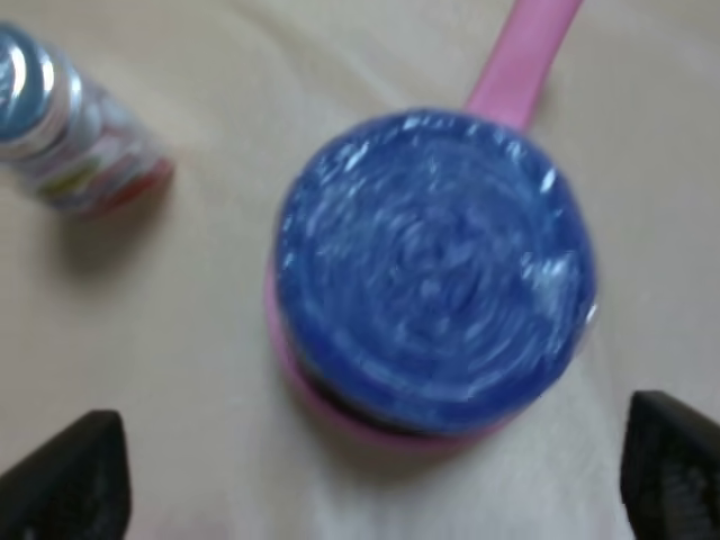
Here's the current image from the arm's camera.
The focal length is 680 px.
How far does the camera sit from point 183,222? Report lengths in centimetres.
About 23.6 cm
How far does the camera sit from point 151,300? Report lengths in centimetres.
About 23.4 cm
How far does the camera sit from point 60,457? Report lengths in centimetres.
About 9.7 cm
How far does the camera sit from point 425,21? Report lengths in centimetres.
About 24.4 cm
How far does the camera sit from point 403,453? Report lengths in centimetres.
About 23.5 cm
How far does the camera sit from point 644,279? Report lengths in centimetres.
About 24.3 cm
